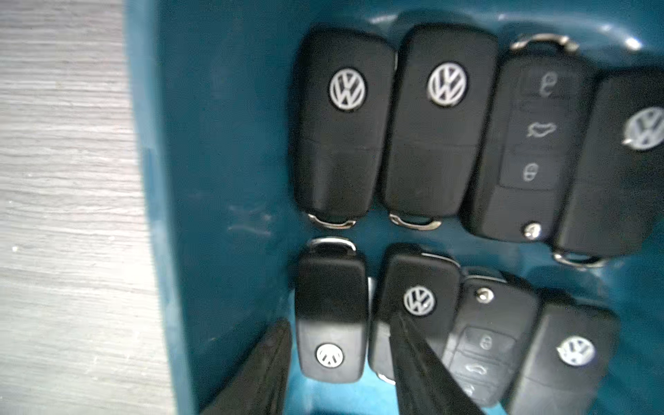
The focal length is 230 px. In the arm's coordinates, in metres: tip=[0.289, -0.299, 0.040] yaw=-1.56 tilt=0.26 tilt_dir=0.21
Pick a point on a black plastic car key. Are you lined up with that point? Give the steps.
Black plastic car key: pixel (330, 313)
Spot straight below the gripper: (338, 314)
Offset right in the image ≈ -0.003 m
Offset up in the image ≈ 0.001 m
Image right, in the arm's axes = (cos(yaw), sin(yaw)) = (cos(-1.56), sin(-1.56)) = (0.011, -1.000)
Image up, in the arm's axes = (-sin(yaw), cos(yaw)) = (1.000, 0.011)
Move = offset right × image right + offset up × image up = -0.003 × (0.011, -1.000) + 0.001 × (1.000, 0.011) = (0.001, 0.003) m
Goal = tip + move = (0.289, -0.299) + (0.001, 0.003) = (0.290, -0.296) m
Distance to move = √(0.001² + 0.003²) = 0.003 m
Lined up (within 0.02 m)? 0.003 < 0.02, so yes
